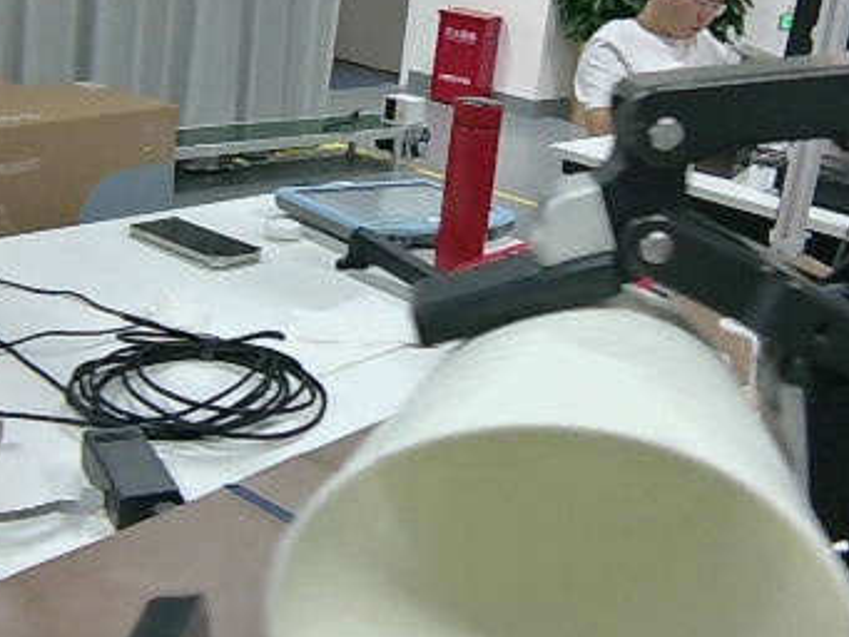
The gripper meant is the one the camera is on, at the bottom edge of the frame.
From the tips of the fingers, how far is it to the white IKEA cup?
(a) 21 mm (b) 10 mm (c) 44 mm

c

